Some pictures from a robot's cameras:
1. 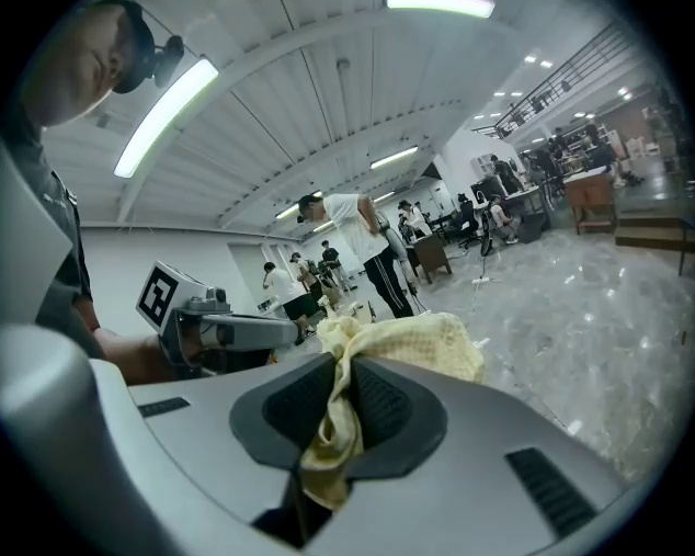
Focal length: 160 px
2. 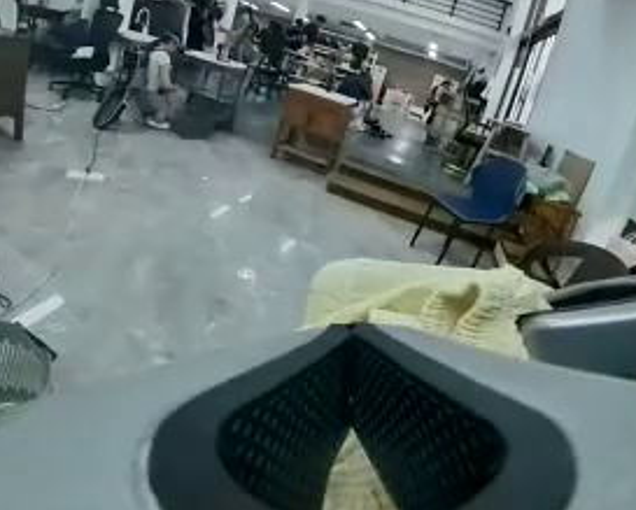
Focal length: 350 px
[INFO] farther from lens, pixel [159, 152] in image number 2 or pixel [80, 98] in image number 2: pixel [80, 98] in image number 2
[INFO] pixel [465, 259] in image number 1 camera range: 9.5ft
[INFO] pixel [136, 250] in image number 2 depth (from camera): 5.5ft
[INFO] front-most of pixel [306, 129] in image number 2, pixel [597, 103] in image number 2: pixel [597, 103] in image number 2
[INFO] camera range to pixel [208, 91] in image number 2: 11.4ft
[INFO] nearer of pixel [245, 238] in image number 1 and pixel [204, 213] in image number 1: pixel [204, 213] in image number 1
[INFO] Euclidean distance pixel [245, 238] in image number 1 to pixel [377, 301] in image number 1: 11.7ft
